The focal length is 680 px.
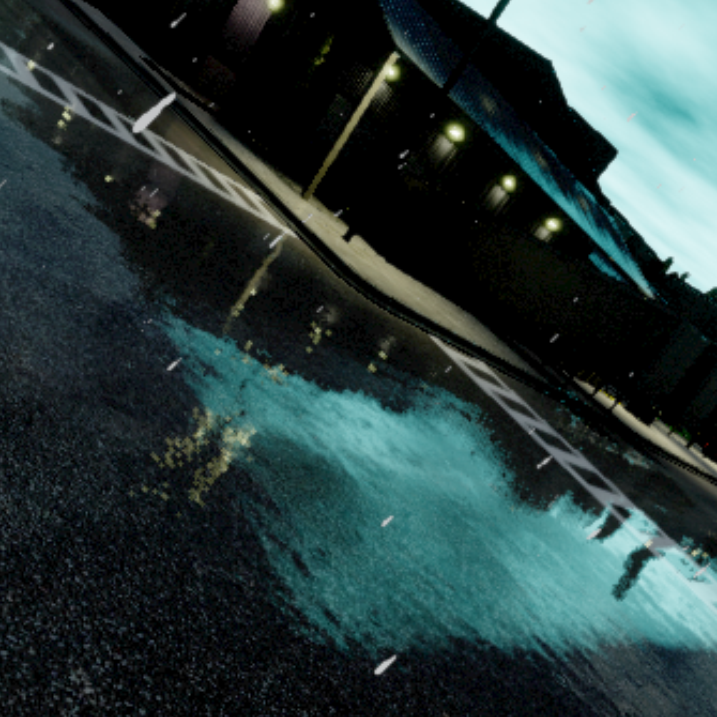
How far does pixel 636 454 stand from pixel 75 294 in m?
23.9

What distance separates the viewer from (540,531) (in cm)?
966

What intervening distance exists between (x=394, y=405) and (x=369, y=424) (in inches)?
65.0

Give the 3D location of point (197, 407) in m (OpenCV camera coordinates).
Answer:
(-1.48, 0.49, 6.27)

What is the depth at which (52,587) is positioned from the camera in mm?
3385

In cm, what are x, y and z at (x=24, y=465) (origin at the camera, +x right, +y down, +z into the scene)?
(-205, 68, 410)

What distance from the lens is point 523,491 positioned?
36.1ft

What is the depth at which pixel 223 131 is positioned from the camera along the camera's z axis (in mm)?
26963

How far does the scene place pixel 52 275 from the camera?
6.82 metres

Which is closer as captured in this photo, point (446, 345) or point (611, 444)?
point (446, 345)

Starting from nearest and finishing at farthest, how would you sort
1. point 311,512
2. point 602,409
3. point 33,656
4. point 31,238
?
point 33,656, point 311,512, point 31,238, point 602,409

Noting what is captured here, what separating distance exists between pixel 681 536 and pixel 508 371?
7.41 metres

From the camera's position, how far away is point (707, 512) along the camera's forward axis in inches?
975

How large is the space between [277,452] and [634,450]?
931 inches

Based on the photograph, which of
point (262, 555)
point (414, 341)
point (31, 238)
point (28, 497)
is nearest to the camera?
point (28, 497)

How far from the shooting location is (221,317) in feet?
29.4

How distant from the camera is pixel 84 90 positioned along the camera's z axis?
16955mm

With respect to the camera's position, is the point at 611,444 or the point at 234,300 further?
the point at 611,444

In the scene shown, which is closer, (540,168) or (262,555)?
(262,555)

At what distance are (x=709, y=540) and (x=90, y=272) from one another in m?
18.6

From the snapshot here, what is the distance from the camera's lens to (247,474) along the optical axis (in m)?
5.75

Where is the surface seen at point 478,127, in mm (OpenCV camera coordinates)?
(4313, -8053, 26488)

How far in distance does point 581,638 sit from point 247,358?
4.97 meters
